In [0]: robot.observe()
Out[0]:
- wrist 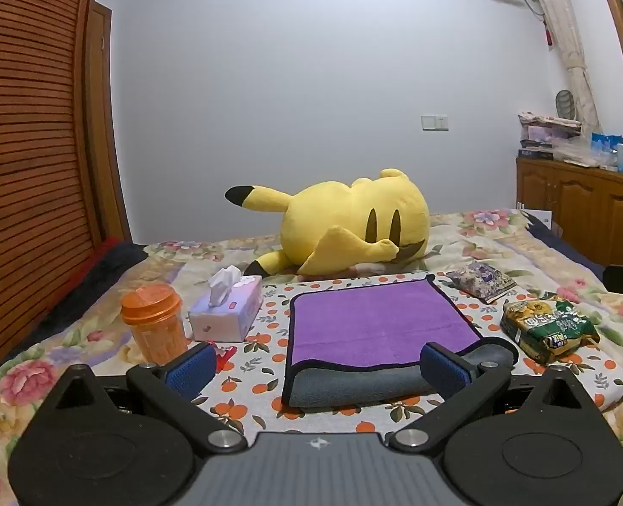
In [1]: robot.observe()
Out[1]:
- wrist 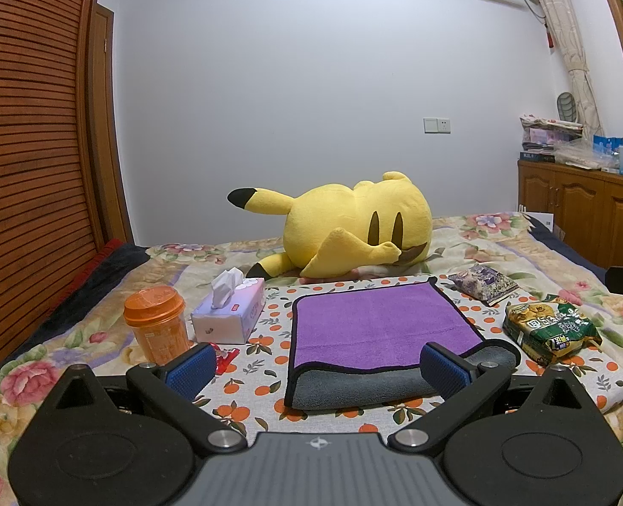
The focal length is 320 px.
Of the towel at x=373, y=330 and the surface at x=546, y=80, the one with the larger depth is the surface at x=546, y=80.
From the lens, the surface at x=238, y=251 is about 104cm away.
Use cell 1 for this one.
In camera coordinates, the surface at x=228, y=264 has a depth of 93cm.
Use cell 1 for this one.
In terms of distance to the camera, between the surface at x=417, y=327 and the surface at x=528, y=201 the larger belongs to the surface at x=528, y=201.
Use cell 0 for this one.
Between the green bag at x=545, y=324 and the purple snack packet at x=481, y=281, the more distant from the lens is the purple snack packet.
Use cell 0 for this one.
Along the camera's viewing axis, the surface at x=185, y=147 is 170cm out.
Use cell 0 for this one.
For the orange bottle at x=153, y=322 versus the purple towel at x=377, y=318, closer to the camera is the orange bottle.
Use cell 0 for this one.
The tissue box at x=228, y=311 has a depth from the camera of 47cm.
